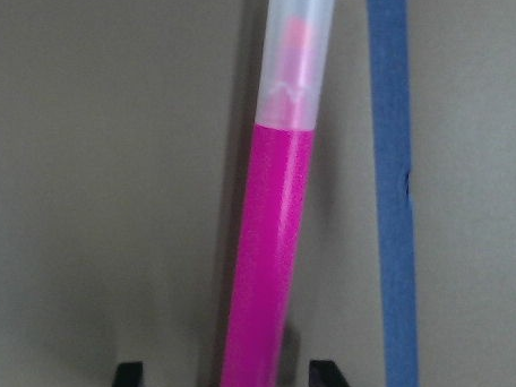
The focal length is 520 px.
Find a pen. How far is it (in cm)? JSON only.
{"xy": [301, 0], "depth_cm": 12.5}
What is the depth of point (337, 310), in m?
0.158
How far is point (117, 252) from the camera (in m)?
0.155
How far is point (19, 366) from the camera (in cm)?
16.7
